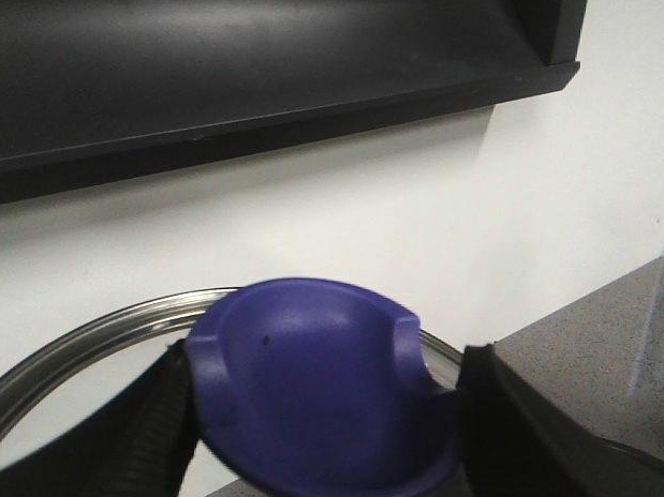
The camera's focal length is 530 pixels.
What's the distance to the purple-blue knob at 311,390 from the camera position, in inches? Close to 4.6 inches.
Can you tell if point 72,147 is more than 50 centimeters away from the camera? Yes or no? No
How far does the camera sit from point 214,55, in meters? Somewhere near 0.286 meters.
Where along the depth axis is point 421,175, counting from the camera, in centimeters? Estimated at 46.3 centimeters.
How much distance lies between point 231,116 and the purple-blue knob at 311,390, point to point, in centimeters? roughly 20.3 centimeters
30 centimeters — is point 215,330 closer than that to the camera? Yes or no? Yes
